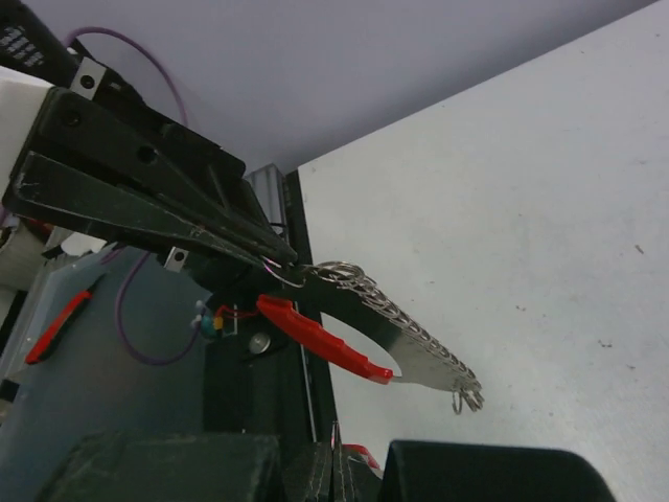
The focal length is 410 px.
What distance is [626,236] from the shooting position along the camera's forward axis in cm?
39.8

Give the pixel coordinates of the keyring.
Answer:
[418, 340]

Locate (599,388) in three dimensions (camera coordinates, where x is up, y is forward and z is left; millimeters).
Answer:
(-114, 335, -220)

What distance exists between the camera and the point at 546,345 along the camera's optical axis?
0.373m

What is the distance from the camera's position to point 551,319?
0.385m

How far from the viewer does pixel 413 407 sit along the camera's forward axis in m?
0.394

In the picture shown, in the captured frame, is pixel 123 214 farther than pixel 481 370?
No

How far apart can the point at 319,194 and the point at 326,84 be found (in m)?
0.187

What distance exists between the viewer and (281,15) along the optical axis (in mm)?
593

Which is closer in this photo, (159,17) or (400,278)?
(400,278)

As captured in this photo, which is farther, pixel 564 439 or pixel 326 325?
pixel 326 325

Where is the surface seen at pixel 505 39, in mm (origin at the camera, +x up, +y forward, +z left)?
(343, 663, -282)

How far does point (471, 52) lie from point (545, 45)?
0.122m

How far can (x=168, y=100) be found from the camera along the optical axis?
0.649 metres

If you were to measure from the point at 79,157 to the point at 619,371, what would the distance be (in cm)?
40.6

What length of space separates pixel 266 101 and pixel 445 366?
0.587 meters

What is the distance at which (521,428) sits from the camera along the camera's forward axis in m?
0.344

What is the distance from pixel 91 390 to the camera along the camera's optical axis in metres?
0.584
